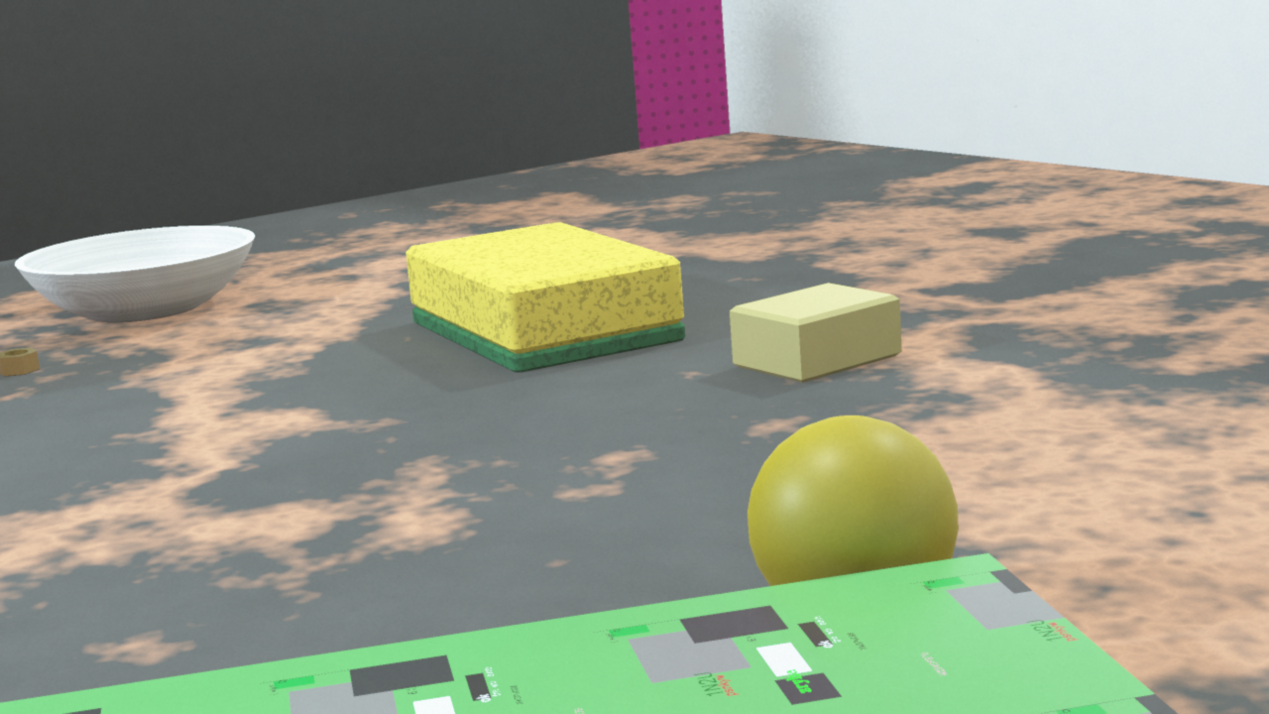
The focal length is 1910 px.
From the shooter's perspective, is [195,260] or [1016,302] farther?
[195,260]

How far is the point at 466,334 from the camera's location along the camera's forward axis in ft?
2.134

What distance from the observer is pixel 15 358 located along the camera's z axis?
2.183ft

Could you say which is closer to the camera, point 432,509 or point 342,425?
point 432,509

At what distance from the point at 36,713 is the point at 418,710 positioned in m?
0.068

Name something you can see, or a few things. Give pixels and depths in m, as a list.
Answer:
- nut (19, 362): 0.666 m
- block (815, 331): 0.575 m

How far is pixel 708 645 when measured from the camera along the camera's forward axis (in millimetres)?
337

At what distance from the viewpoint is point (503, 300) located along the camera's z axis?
24.11 inches

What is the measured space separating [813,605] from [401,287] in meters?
0.439

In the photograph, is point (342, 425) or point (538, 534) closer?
point (538, 534)

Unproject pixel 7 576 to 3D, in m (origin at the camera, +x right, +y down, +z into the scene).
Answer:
(-0.152, 0.053, 0.463)

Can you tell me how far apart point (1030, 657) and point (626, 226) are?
551mm

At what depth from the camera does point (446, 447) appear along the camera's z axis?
540mm

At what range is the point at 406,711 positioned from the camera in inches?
12.59

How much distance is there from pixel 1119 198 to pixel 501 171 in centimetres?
47.8

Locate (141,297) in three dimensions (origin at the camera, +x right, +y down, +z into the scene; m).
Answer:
(-0.186, -0.023, 0.721)

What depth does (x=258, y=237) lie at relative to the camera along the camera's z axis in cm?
90.4

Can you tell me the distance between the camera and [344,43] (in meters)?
1.127
